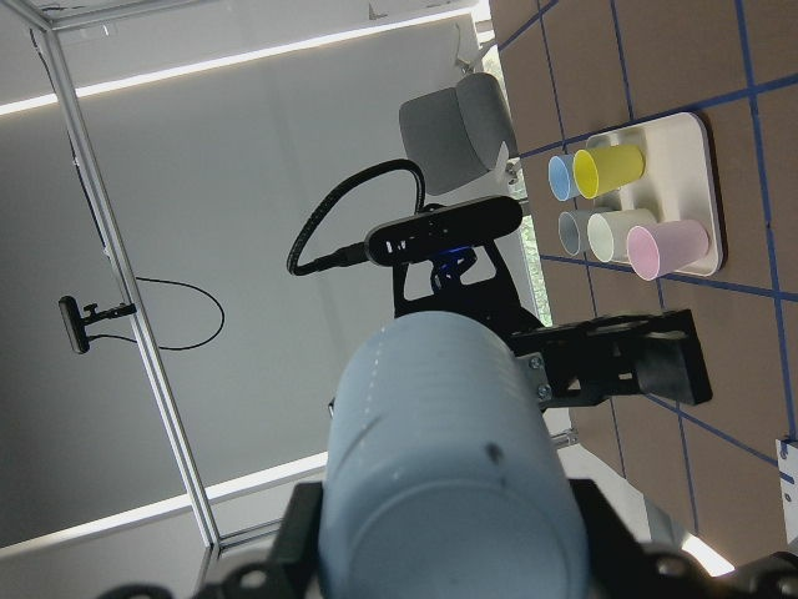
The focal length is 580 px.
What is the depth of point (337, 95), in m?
2.381
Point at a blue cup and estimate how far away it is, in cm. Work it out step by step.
Location: (561, 165)
Endpoints: (559, 155), (565, 199)
Span in pixels = √((565 − 559)² + (199 − 155)²) = 44 px
Physical span ≈ 7.5 cm
Distance = focal length × physical span / span in pixels = 580 × 7.5 / 44 = 98.9 cm
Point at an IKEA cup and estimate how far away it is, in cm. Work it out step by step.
Location: (602, 169)
Endpoints: (574, 176), (643, 162)
Span in pixels = √((643 − 574)² + (176 − 162)²) = 70 px
Physical span ≈ 10.3 cm
Distance = focal length × physical span / span in pixels = 580 × 10.3 / 70 = 85.3 cm
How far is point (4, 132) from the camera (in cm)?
229.2
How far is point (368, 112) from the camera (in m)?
2.401
